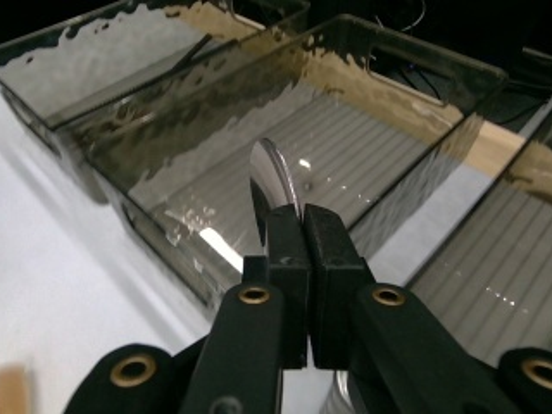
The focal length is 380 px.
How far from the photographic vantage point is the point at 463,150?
29.9cm

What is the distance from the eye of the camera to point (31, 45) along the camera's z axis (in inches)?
12.85

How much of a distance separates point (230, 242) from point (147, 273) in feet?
0.201

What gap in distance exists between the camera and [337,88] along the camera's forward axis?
1.266 ft

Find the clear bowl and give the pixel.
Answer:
(271, 176)

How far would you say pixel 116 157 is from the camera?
0.801 ft

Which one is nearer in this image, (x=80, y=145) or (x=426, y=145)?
(x=80, y=145)

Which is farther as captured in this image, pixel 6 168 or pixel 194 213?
pixel 6 168

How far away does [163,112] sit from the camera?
256 mm

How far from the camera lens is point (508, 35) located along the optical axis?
1228 millimetres

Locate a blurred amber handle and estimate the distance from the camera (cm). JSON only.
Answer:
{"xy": [7, 388], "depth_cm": 19.5}

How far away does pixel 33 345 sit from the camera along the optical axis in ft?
0.734

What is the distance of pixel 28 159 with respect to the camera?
1.087ft

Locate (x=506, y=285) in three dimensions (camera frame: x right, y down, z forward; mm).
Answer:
(150, 51, 248)

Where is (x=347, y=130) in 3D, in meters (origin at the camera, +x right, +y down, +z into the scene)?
(0.066, -0.071, 0.350)

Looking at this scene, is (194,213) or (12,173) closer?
(194,213)

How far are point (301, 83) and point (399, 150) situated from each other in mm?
110

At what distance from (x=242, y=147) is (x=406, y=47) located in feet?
0.531

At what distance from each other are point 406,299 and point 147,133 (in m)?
0.227
